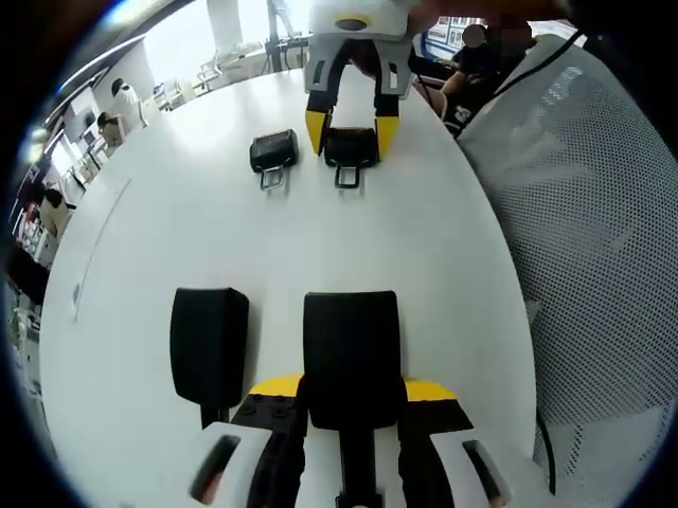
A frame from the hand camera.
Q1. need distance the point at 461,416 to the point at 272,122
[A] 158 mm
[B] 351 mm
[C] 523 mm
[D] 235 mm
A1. [B] 351 mm

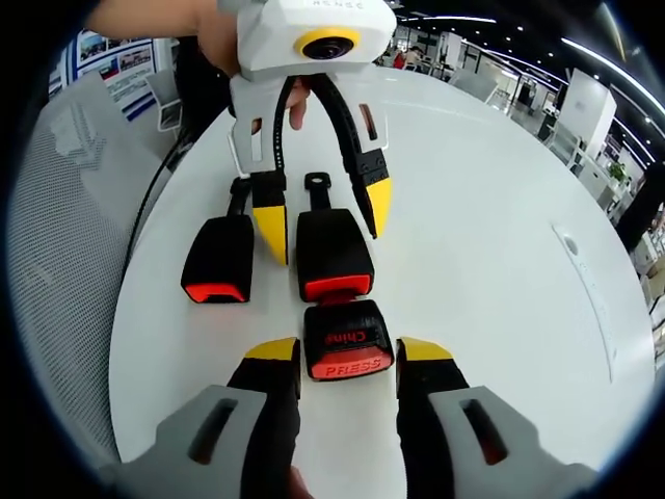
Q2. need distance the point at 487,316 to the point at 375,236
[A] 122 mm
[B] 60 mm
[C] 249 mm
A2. [A] 122 mm

